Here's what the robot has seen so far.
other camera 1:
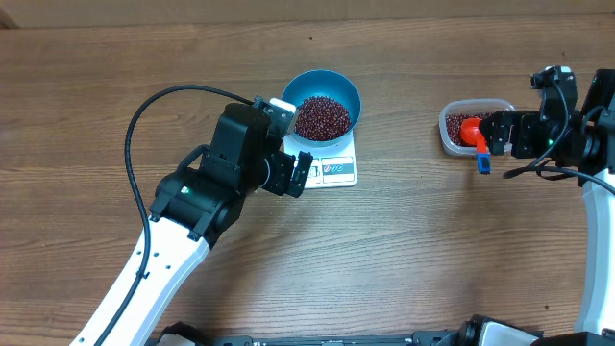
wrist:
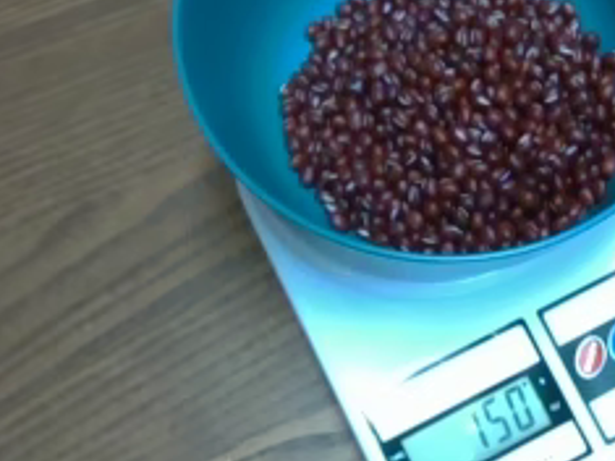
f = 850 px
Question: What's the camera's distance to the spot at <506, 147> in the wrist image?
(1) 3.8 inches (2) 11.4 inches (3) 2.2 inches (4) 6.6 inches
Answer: 2

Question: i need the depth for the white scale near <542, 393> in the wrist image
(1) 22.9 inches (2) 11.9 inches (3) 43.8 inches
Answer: 2

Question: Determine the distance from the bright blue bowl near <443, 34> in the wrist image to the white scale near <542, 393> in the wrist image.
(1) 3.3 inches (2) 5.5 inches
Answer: 2

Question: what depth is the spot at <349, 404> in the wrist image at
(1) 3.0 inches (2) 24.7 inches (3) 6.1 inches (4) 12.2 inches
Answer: 4

